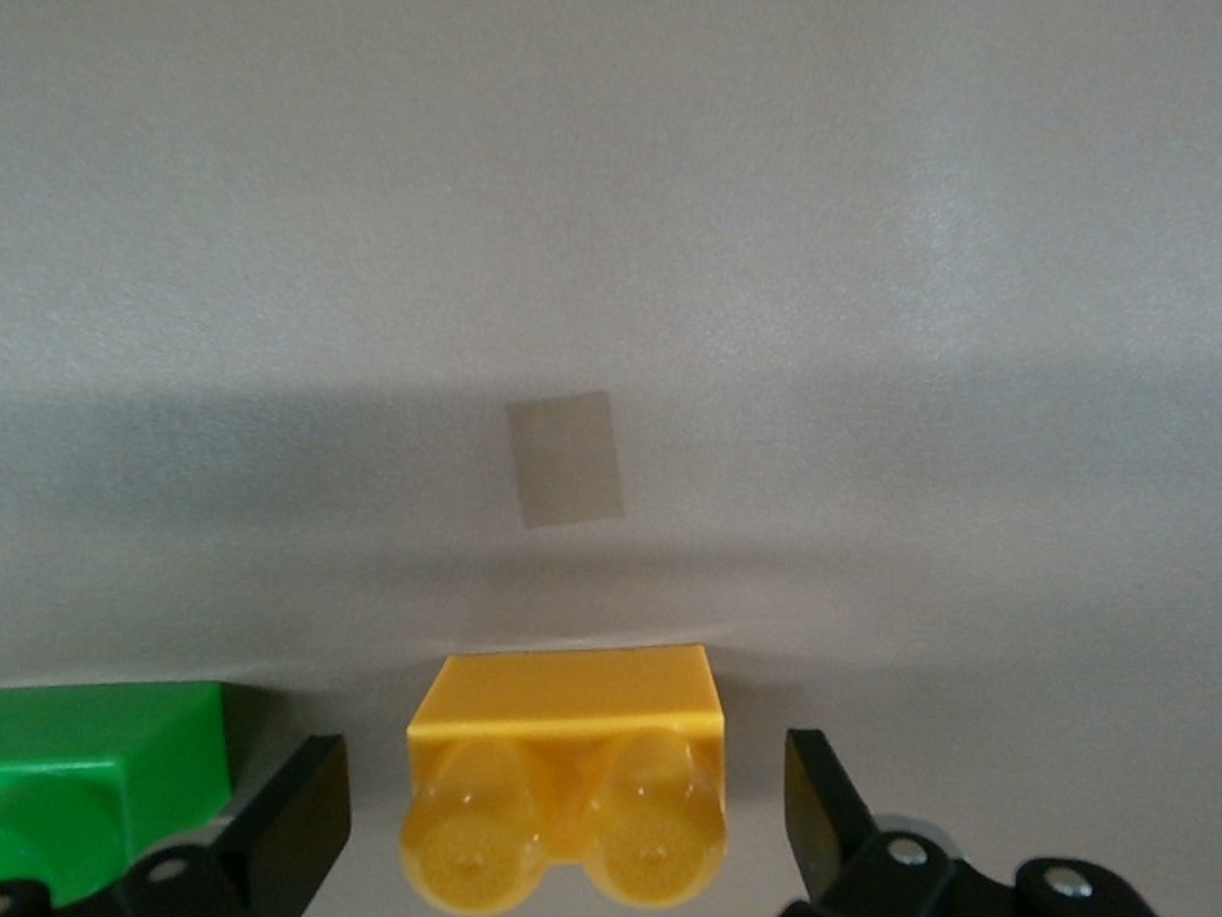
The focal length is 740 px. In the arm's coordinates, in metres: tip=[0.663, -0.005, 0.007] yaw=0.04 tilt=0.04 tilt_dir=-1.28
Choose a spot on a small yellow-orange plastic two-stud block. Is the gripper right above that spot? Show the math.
Small yellow-orange plastic two-stud block: pixel (583, 755)
Going straight down, the gripper lands at: (570, 746)
Gap right in the image ≈ 0.003 m
Gap up in the image ≈ 0.008 m
Image right, in the arm's axes = (cos(yaw), sin(yaw)) = (cos(0.04), sin(0.04)) = (0.999, 0.040)
Image up, in the arm's axes = (-sin(yaw), cos(yaw)) = (-0.040, 0.999)
Move = gap right · image right + gap up · image up = 0.003 · (0.999, 0.040) + 0.008 · (-0.040, 0.999) = (0.003, 0.008) m
New position = tip + move = (0.663, -0.005) + (0.003, 0.008) = (0.666, 0.003) m
Length of the move = √(0.003² + 0.008²) = 0.009 m
Lined up (within 0.02 m)? 0.009 < 0.02, so yes
